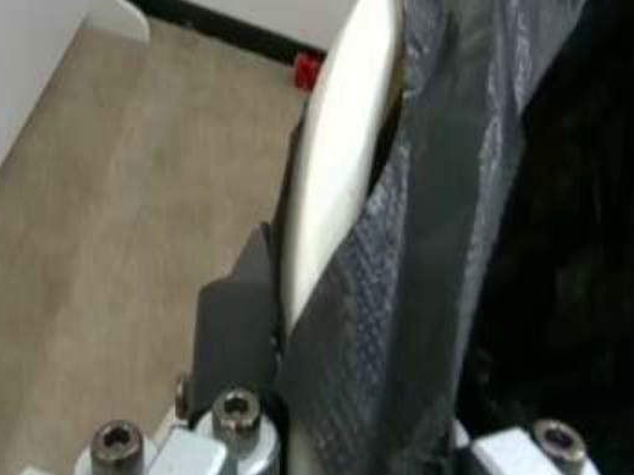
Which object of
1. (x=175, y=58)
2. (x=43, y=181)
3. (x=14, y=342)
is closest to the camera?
(x=14, y=342)

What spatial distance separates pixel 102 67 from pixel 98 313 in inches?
18.52

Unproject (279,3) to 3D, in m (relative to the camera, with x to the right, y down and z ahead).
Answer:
(-0.083, -0.369, 1.271)

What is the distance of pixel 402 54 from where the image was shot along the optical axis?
0.130m

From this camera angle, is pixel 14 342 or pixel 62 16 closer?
pixel 14 342

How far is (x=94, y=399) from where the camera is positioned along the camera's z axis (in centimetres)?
64.2

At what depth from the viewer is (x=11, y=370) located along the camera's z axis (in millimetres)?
621

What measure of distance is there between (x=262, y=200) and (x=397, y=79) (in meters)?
0.851

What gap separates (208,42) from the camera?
1253mm

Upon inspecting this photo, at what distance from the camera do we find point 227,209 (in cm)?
93.3

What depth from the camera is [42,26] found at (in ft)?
2.444

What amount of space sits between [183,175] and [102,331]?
0.297 metres

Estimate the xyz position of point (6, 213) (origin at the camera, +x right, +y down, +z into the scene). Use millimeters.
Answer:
(-412, -26, 750)

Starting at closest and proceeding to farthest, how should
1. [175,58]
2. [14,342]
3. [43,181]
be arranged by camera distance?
1. [14,342]
2. [43,181]
3. [175,58]

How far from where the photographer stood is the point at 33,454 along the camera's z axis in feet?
1.860

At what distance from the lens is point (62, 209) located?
80.1 cm

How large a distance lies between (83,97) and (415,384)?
39.37 inches

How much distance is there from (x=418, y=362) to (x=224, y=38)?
1.255 meters

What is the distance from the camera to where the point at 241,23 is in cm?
128.2

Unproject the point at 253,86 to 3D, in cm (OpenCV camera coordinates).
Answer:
(-13.0, -22.8, 120.3)

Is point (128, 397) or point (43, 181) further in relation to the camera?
point (43, 181)

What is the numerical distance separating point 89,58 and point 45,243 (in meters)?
0.408
